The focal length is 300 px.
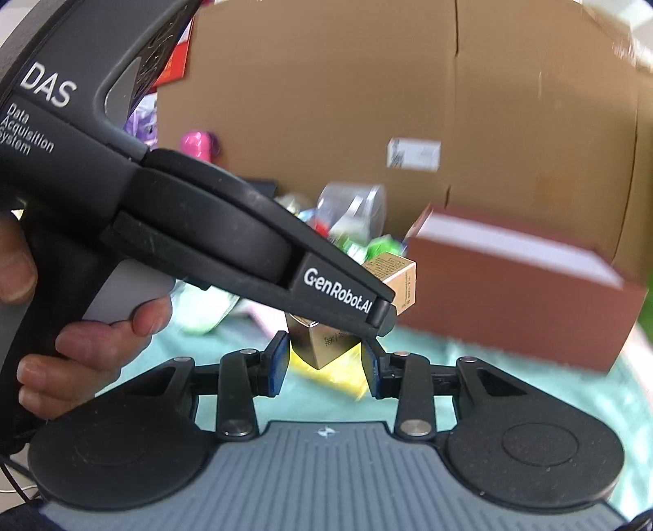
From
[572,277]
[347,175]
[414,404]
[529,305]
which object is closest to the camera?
[414,404]

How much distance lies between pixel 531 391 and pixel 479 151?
1.395 ft

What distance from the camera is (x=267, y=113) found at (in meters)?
0.494

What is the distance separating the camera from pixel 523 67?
0.306 metres

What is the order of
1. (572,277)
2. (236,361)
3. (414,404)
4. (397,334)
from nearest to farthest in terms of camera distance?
(414,404) < (236,361) < (572,277) < (397,334)

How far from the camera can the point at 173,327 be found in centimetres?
28.0

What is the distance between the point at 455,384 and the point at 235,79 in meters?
0.614

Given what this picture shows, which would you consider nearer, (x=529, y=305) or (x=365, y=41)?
(x=529, y=305)

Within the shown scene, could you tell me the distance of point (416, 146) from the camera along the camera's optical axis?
42.5 centimetres

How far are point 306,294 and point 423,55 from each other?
45.9 centimetres

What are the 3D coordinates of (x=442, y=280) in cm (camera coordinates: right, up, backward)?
(11.2, -1.1, -28.6)

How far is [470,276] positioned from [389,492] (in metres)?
0.265

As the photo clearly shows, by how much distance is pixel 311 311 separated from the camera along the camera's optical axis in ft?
0.252

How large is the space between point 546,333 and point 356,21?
0.514 meters

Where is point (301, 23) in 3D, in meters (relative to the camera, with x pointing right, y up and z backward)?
(-0.048, 0.429, -0.399)

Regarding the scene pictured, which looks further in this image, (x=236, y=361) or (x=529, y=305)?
(x=529, y=305)

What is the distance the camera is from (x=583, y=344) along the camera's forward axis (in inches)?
9.19

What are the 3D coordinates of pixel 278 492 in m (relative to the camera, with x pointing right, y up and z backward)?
(-0.008, -0.037, -0.040)

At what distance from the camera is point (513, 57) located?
0.306 m

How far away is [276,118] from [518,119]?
40.7 centimetres

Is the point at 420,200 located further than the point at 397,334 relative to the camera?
Yes

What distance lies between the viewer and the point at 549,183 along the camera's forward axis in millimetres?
364

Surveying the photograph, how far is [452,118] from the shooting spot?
386 mm
